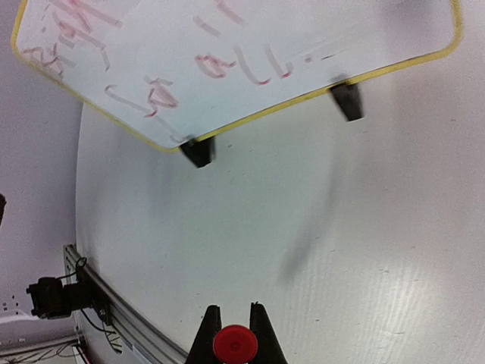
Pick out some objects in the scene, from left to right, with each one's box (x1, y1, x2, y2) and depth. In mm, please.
whiteboard with yellow edge: [12, 0, 462, 150]; 180 mm
aluminum rail: [63, 245, 188, 364]; 380 mm
black clip: [180, 136, 215, 168]; 259 mm
black clip: [330, 83, 364, 121]; 161 mm

